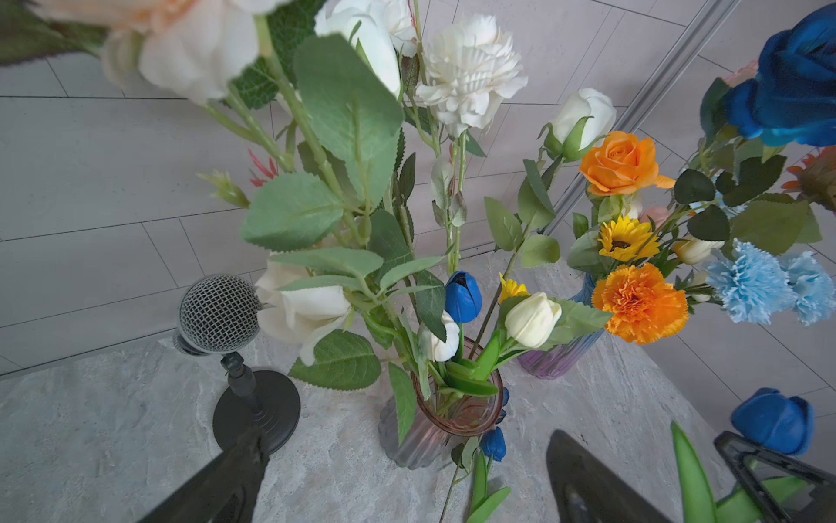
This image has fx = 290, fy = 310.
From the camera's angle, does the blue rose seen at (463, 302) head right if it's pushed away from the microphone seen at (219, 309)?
yes
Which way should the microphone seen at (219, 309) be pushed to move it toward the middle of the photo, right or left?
right
